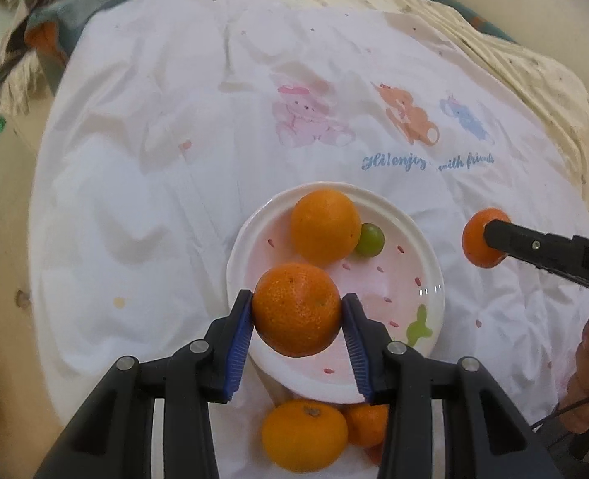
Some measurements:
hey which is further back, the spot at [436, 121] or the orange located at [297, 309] the spot at [436, 121]
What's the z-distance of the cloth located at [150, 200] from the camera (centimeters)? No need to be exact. 21cm
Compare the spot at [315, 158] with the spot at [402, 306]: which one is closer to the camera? the spot at [402, 306]
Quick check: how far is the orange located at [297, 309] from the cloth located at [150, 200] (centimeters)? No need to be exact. 19cm
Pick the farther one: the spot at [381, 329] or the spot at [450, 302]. the spot at [450, 302]
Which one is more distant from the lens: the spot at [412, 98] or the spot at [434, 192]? the spot at [412, 98]
